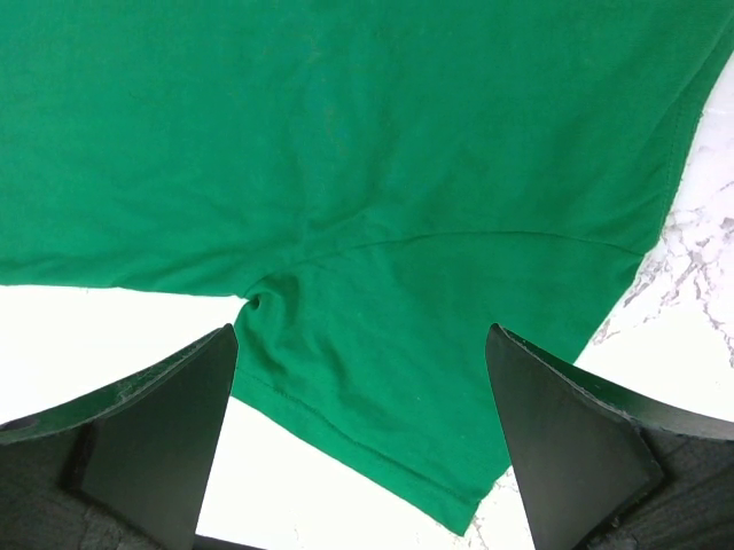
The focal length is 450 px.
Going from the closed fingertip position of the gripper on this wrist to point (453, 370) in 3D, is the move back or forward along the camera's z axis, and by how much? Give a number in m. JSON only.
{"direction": "forward", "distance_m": 0.087}

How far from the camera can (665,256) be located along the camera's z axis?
20.3 centimetres

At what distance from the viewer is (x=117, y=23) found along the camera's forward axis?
25.5 centimetres

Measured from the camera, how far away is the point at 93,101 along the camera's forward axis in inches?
10.52

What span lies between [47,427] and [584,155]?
0.215 m

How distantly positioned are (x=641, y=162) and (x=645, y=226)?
2.9 cm

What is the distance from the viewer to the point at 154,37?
0.250 meters

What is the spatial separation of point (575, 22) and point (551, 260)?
107mm

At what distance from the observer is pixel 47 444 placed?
2.45 inches

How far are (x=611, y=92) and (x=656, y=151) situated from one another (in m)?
0.033

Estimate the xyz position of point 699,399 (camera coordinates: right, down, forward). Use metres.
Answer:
(0.157, 0.058, 0.208)

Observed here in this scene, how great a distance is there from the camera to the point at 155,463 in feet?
0.306

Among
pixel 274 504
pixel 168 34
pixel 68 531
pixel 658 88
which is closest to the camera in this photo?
pixel 68 531

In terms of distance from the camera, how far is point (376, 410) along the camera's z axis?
0.818 ft

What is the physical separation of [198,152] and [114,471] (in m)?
0.212

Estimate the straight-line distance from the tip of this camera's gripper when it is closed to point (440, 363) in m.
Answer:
0.101

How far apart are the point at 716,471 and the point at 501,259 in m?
0.173

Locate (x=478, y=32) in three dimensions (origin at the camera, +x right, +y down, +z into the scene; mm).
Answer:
(53, -114, 208)

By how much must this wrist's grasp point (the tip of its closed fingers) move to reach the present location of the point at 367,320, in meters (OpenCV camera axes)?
(0.003, 0.003, 0.095)

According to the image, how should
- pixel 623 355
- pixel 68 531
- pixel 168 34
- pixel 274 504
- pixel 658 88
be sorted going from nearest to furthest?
pixel 68 531 < pixel 658 88 < pixel 623 355 < pixel 168 34 < pixel 274 504

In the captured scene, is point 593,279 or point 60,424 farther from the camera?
point 593,279

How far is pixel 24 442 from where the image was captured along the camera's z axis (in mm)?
60

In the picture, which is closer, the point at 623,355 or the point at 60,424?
the point at 60,424

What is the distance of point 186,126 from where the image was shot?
0.254 meters

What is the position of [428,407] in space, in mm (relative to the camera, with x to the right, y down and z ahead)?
(34, 71, 242)

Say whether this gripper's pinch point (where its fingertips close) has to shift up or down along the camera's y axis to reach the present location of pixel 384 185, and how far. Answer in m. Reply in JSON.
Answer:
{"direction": "up", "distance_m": 0.067}

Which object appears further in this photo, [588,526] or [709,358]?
[709,358]
